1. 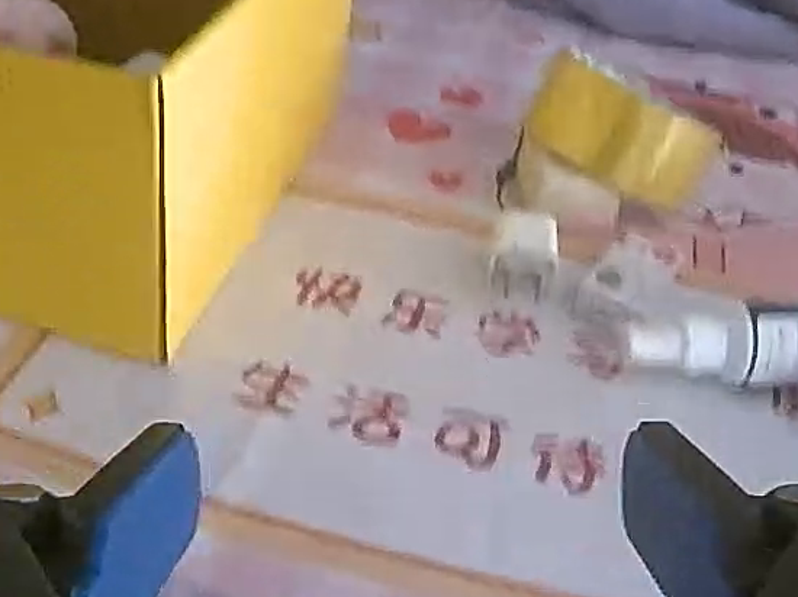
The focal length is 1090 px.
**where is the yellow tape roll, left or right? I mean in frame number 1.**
right

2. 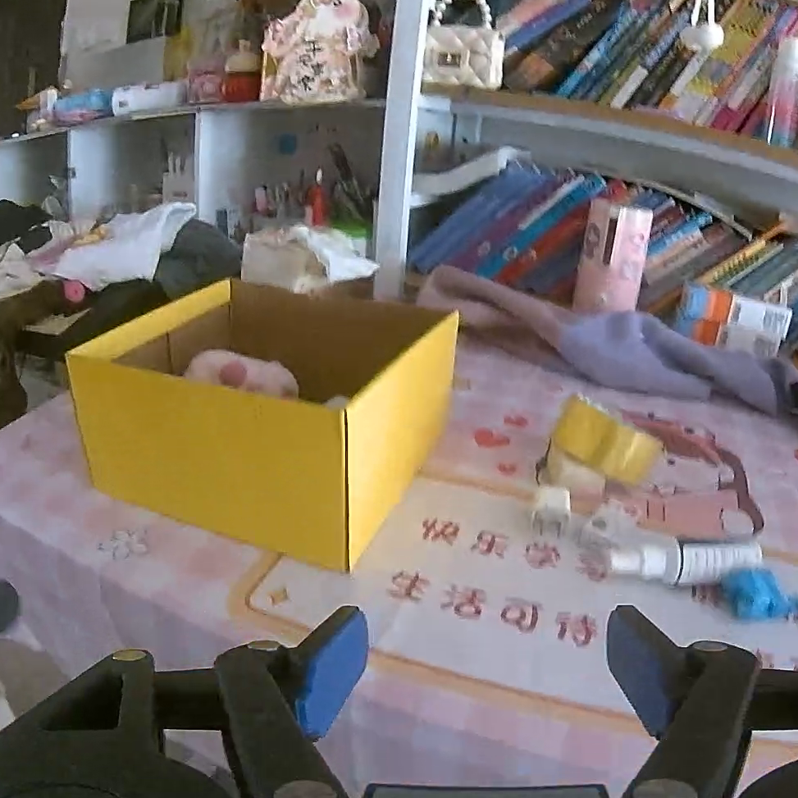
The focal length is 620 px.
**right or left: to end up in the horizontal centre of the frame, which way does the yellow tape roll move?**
left

